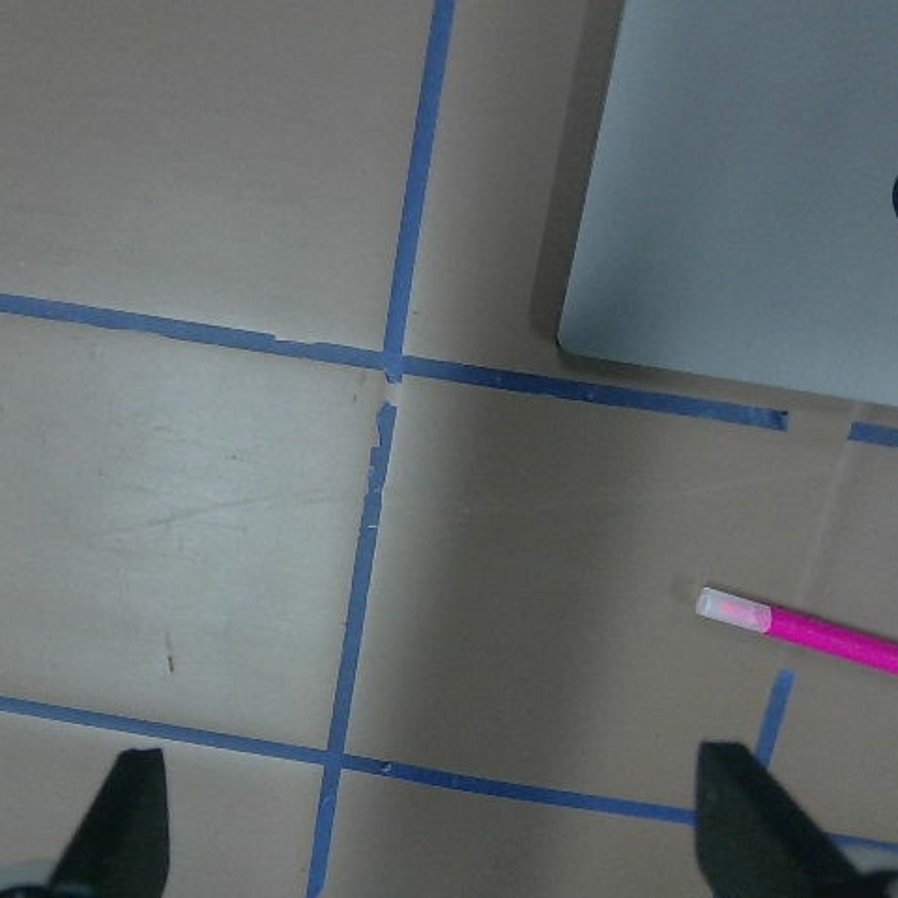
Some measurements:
Prompt: What about the pen, within 200 mm of the jaw tips?
Response: No.

